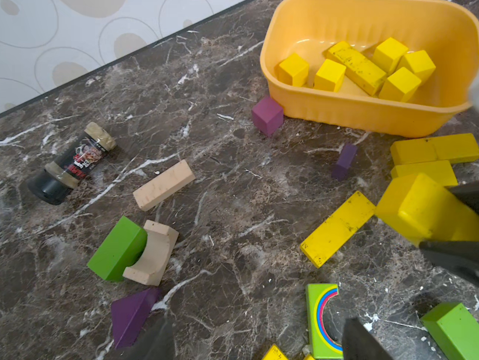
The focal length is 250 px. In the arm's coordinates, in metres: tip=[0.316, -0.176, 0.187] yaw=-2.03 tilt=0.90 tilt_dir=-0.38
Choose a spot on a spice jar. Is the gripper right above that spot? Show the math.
Spice jar: pixel (74, 162)
Going straight down, the gripper lands at: (275, 318)
Offset right in the image ≈ -0.243 m
Offset up in the image ≈ 0.167 m
Image right, in the arm's axes = (cos(yaw), sin(yaw)) = (cos(-2.03), sin(-2.03)) = (-0.443, -0.896)
Image up, in the arm's axes = (-sin(yaw), cos(yaw)) = (0.896, -0.443)
Move = offset right × image right + offset up × image up = -0.243 × (-0.443, -0.896) + 0.167 × (0.896, -0.443) = (0.257, 0.144) m
New position = tip + move = (0.316, -0.176) + (0.257, 0.144) = (0.573, -0.032) m
Length of the move = √(0.257² + 0.144²) = 0.295 m
Lined up (within 0.02 m)? 0.295 ≥ 0.02, so no
